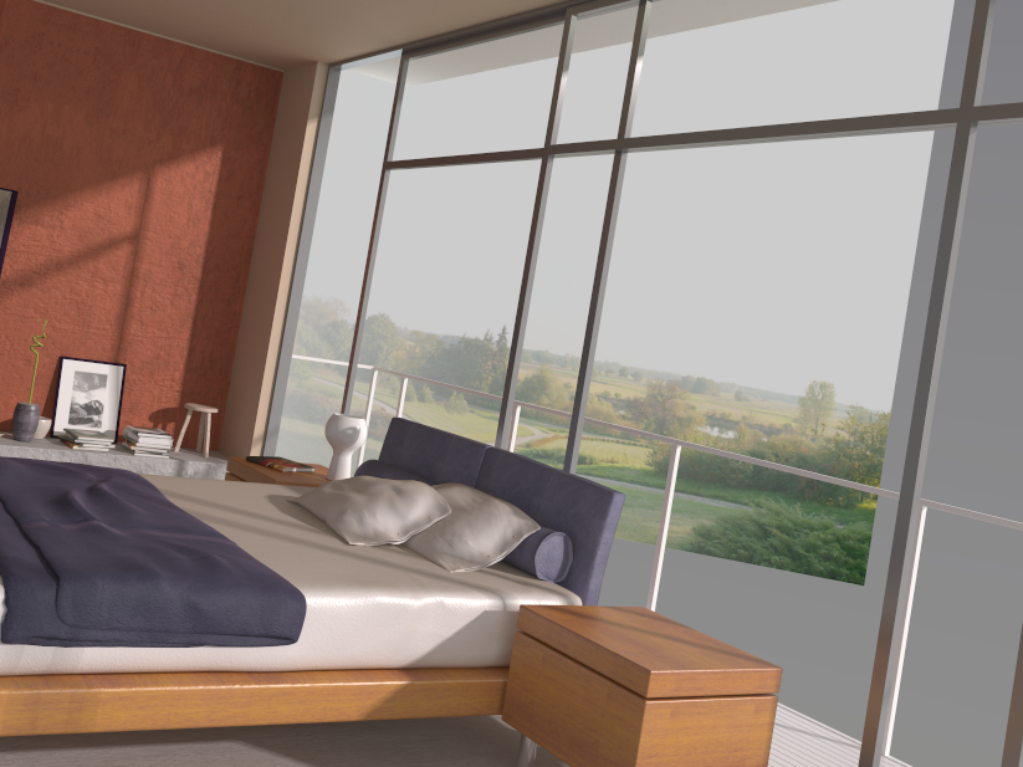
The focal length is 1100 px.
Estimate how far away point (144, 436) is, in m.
7.510
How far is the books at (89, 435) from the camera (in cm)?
735.0
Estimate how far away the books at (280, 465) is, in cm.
589.6
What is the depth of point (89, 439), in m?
7.333
